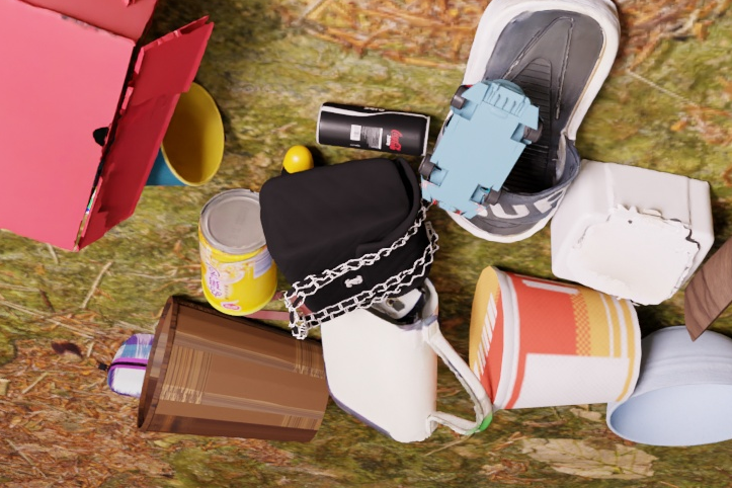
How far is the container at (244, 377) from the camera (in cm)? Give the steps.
Edge pixels: (139, 397), (328, 397)
Physical span: about 19.1 cm
Span in pixels = 328 - 139 = 189 px
Focal length: about 930 px
Distance = focal length * physical span / span in pixels = 930 * 19.1 / 189 = 94.0 cm
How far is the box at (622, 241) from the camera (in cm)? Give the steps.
Edge pixels: (550, 232), (713, 232)
Physical span: about 12.4 cm
Span in pixels = 713 - 550 = 163 px
Distance = focal length * physical span / span in pixels = 930 * 12.4 / 163 = 70.7 cm
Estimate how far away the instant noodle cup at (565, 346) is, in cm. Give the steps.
Edge pixels: (469, 337), (640, 337)
Physical span: about 14.9 cm
Span in pixels = 640 - 469 = 171 px
Distance = focal length * physical span / span in pixels = 930 * 14.9 / 171 = 81.0 cm
